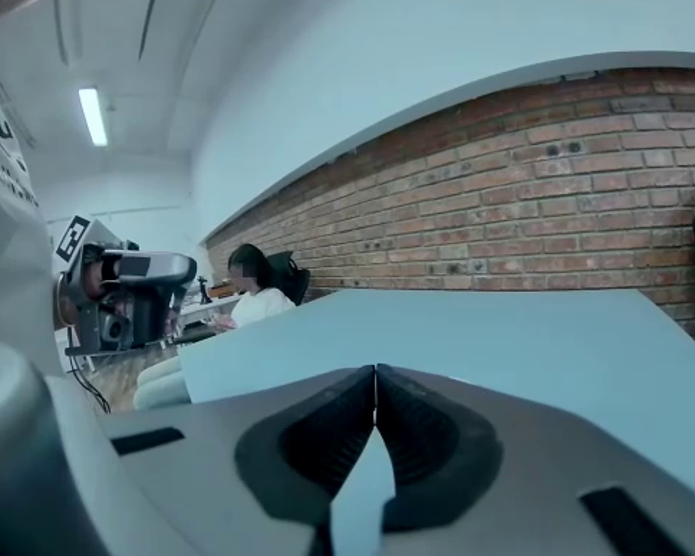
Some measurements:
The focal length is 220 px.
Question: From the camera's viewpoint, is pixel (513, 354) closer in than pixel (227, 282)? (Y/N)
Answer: Y

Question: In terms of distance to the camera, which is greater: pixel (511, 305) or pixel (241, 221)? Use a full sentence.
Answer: Of pixel (511, 305) and pixel (241, 221), the one sitting further away is pixel (241, 221).

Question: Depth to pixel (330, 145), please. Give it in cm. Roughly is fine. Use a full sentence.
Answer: Measured from the camera, pixel (330, 145) is 87 cm away.

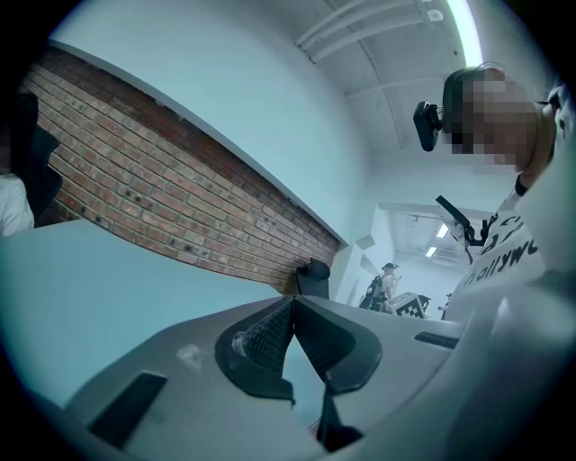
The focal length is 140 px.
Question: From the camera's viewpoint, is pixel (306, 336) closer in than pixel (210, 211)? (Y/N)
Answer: Y

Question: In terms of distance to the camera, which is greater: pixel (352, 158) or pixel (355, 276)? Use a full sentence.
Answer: Of pixel (352, 158) and pixel (355, 276), the one sitting further away is pixel (355, 276).

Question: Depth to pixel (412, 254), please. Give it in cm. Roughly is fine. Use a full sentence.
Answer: Measured from the camera, pixel (412, 254) is 465 cm away.

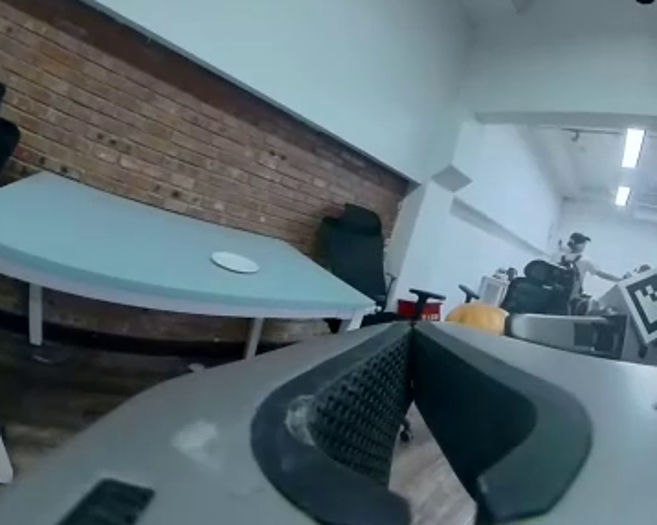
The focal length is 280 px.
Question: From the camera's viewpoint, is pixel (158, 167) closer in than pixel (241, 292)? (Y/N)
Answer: N

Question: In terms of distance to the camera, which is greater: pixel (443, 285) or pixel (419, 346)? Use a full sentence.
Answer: Of pixel (443, 285) and pixel (419, 346), the one sitting further away is pixel (443, 285).

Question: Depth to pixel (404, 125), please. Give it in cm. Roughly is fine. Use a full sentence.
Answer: Measured from the camera, pixel (404, 125) is 171 cm away.

